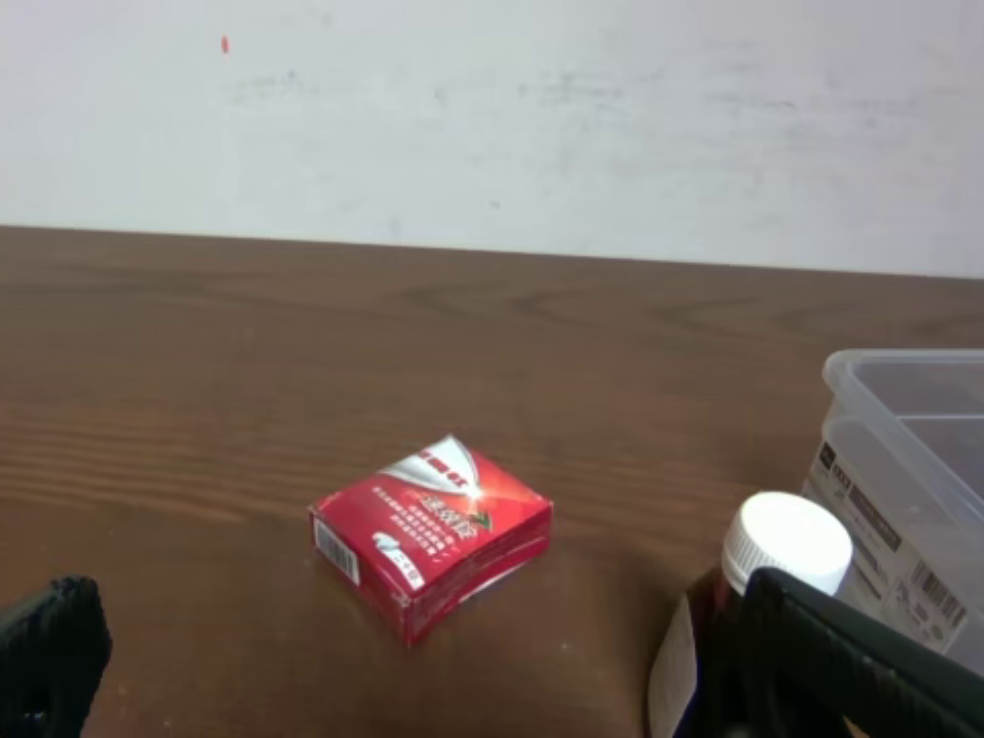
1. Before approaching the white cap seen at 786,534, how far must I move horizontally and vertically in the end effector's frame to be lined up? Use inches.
Right: 4.2 in, then down: 1.9 in.
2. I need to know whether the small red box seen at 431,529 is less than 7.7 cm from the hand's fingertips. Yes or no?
No.
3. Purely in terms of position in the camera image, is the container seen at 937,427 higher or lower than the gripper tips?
Higher.
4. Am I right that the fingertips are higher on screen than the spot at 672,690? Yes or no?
Yes.
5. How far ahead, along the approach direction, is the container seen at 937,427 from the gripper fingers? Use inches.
About 7.5 in.
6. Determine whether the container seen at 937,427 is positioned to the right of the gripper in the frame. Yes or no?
Yes.
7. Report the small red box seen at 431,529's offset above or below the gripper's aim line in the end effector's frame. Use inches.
Down: 4.4 in.
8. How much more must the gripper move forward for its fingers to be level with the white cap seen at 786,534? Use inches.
About 2.9 in.
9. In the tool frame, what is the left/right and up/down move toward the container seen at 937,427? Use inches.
Right: 9.6 in, then down: 3.3 in.
